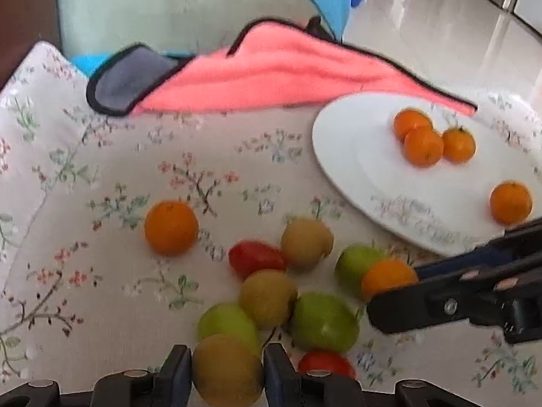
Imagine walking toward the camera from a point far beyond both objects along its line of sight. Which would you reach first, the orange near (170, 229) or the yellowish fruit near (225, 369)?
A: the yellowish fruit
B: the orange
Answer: B: the orange
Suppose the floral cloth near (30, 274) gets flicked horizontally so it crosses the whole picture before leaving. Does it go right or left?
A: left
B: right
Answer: B: right
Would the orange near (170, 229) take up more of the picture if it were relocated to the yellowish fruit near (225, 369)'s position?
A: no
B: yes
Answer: B: yes
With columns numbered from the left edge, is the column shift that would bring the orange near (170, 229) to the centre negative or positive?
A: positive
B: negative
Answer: A: positive
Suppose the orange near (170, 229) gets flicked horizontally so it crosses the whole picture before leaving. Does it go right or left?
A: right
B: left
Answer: A: right
